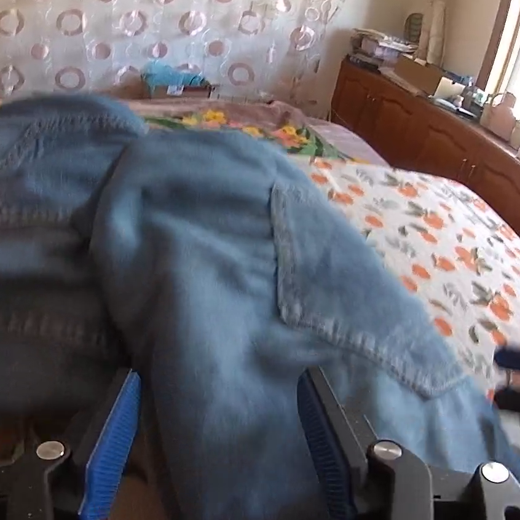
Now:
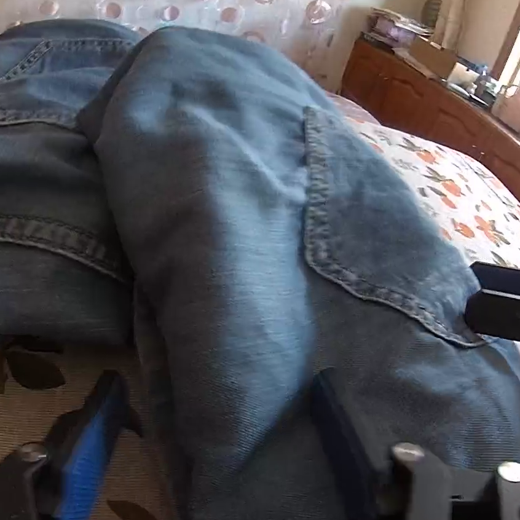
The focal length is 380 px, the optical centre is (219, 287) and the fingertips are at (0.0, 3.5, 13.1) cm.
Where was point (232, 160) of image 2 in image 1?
[205, 250]
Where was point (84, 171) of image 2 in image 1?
[82, 270]
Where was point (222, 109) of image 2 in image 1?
[193, 206]
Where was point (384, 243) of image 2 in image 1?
[352, 299]
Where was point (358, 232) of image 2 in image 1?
[327, 290]
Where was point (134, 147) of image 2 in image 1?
[121, 255]
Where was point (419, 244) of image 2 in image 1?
[384, 299]
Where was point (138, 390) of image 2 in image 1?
[140, 446]
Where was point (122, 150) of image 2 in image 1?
[111, 257]
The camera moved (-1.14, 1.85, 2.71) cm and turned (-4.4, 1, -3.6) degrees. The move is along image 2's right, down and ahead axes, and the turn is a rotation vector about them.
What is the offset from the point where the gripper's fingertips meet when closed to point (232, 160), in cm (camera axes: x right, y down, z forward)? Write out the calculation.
Same point in image 1: (205, 250)
Lens distortion: too large to triangulate
Estimated depth ≈ 11.4 cm
Right of the camera ≈ 0.4 cm
Down from the camera ≈ -4.0 cm
Offset = (right, down, depth) - fingertips = (0.4, -4.0, 11.4) - (0.0, 3.5, 13.1) = (0.4, -7.5, -1.7) cm
Between the fingers? no
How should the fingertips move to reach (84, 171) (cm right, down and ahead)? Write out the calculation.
Same point in image 1: (82, 270)
Lens distortion: too large to triangulate
Estimated depth ≈ 12.0 cm
Right of the camera ≈ -4.6 cm
Down from the camera ≈ -4.0 cm
Offset = (right, down, depth) - fingertips = (-4.6, -4.0, 12.0) - (0.0, 3.5, 13.1) = (-4.6, -7.5, -1.1) cm
Between the fingers? no
